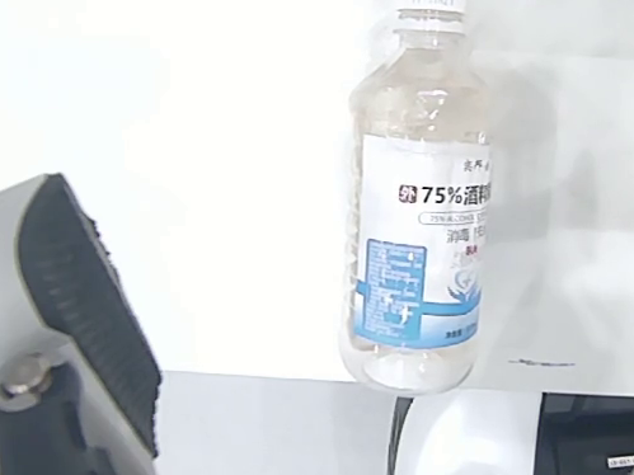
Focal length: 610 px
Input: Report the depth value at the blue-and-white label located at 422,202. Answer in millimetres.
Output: In camera coordinates, the blue-and-white label located at 422,202 has a depth of 250 millimetres.
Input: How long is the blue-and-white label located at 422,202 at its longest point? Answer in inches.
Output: The estimate for the length of the blue-and-white label located at 422,202 is 3.4 inches.
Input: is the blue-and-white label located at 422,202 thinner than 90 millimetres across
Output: yes
